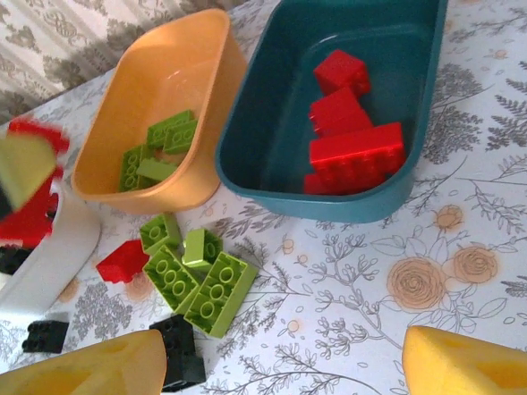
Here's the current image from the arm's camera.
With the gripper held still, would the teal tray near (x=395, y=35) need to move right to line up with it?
Nope

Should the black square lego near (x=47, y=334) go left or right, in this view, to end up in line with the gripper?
Right

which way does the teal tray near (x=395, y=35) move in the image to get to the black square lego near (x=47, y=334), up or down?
Down

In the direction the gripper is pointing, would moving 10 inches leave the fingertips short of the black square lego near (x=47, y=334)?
Nope

